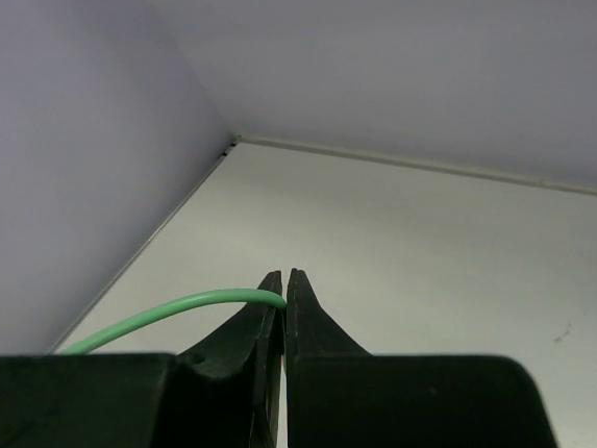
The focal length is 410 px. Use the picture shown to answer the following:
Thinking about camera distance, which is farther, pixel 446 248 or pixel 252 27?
pixel 252 27

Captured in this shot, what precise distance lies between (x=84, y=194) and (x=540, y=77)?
0.70 metres

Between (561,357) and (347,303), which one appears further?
(347,303)

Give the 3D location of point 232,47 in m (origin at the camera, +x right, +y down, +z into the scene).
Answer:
(-0.107, -0.289, 0.673)

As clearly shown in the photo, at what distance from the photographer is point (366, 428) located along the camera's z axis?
0.03 meters

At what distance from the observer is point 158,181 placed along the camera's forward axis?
82.1 centimetres

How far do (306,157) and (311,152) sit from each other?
13 mm

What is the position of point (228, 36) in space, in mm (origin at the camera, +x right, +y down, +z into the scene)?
(-112, -300, 660)

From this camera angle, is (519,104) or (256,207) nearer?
(519,104)

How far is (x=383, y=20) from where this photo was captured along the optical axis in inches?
18.83

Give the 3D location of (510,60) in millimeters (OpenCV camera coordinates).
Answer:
(223, -172, 430)

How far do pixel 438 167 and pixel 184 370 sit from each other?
0.61m

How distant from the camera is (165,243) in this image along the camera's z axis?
2.445 ft

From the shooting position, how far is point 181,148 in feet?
2.77

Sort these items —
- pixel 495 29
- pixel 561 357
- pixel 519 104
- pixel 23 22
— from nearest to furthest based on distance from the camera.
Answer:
pixel 561 357 → pixel 495 29 → pixel 519 104 → pixel 23 22

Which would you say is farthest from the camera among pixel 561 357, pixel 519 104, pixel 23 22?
pixel 23 22

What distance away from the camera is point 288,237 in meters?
0.63

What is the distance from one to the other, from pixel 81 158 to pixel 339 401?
783 mm

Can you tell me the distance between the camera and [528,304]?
42.3 centimetres

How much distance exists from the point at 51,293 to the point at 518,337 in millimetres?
720

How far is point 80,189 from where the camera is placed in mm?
715

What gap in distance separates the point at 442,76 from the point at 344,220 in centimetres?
23.2

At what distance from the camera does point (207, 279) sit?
638 mm
